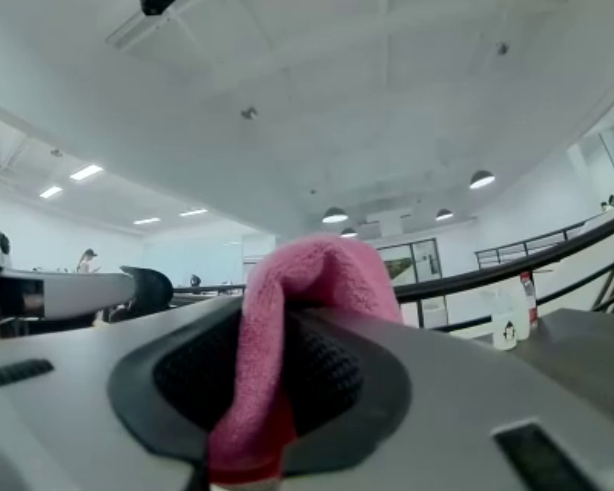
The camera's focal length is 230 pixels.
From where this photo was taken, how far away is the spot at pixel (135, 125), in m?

1.815 meters

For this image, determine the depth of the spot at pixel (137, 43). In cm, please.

138.5 centimeters

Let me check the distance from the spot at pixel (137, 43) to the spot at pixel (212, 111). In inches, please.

57.2 inches

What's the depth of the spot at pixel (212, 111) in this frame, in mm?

2781 millimeters

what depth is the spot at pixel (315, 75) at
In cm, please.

248.0 centimeters

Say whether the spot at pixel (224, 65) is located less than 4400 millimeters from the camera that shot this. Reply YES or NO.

YES

